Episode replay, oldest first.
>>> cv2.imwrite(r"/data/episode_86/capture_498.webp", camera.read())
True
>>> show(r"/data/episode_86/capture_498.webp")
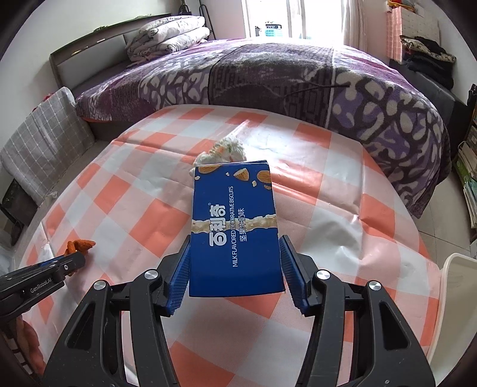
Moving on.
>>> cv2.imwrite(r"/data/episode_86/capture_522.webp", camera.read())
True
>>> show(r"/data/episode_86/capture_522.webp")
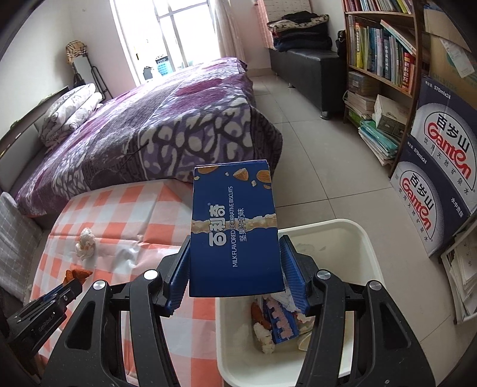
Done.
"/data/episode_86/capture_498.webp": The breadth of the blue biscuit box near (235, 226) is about 5.1 cm.
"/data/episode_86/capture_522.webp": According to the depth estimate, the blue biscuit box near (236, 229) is 10.6 cm from the camera.
